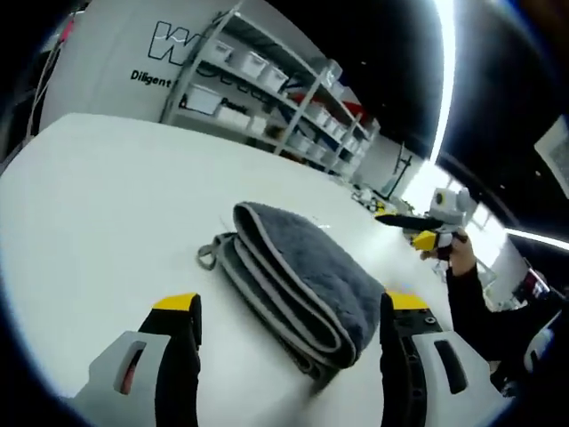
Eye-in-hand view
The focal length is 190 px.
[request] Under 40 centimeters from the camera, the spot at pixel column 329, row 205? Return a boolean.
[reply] false
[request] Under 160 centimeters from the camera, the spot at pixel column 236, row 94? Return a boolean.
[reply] false
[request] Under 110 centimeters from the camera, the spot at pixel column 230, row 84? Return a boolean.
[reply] false
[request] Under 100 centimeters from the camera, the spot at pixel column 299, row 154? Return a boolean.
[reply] false
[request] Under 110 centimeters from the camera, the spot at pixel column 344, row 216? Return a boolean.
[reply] true
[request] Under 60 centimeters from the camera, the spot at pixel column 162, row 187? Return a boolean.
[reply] true
